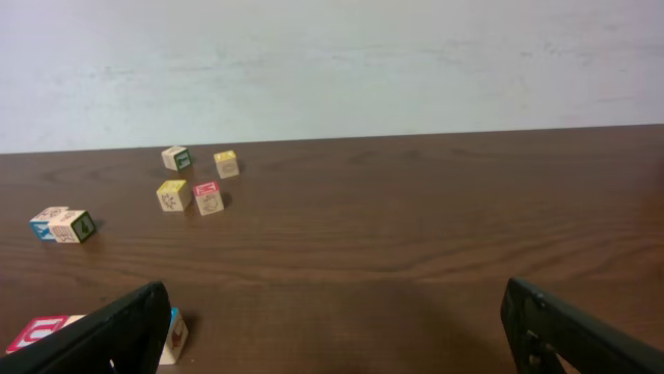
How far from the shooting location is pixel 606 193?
411 millimetres

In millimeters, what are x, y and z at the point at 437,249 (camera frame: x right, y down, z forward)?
(112, 67, 349)

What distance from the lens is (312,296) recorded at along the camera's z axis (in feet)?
1.014

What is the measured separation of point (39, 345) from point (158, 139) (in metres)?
0.647

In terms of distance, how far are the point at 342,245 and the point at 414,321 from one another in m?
0.114

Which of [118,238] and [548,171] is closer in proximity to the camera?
[118,238]

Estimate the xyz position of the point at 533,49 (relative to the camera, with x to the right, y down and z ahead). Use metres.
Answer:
(0.320, -0.213, 0.522)

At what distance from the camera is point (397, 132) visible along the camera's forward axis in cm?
60.4

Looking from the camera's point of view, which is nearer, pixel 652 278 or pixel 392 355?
pixel 392 355

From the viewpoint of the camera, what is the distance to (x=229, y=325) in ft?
0.948

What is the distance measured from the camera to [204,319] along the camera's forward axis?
0.971ft

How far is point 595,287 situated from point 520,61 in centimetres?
38.0

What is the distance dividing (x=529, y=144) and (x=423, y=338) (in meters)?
0.410

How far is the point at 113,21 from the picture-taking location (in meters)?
0.536

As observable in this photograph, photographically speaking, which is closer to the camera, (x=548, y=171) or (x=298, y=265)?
(x=298, y=265)

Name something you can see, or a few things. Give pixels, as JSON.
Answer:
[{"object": "blue-edged block", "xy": [173, 335]}, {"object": "red block", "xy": [37, 332]}]

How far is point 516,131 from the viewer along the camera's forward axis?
585mm

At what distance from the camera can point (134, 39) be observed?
549 mm
